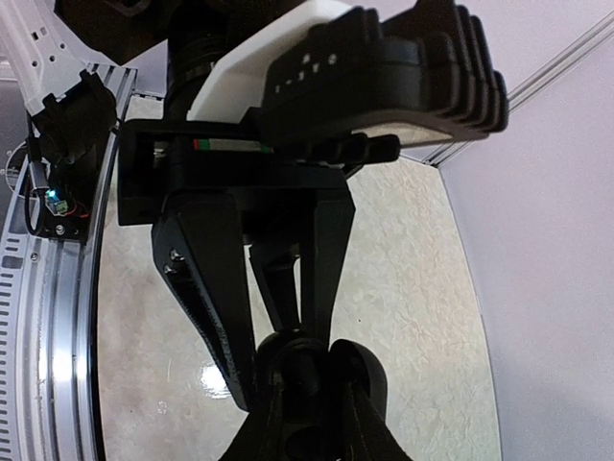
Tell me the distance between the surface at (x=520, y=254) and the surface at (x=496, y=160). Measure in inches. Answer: Roughly 8.6 inches in a straight line.
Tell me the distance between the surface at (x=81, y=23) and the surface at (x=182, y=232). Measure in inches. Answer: Roughly 6.1 inches in a straight line.
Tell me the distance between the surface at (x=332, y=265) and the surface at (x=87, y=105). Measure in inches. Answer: Roughly 11.5 inches in a straight line.
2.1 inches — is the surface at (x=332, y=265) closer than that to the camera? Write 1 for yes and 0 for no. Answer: 0
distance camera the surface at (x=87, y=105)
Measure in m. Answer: The surface at (x=87, y=105) sits about 0.253 metres away.
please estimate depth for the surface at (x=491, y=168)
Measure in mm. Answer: It's roughly 665 millimetres from the lens.
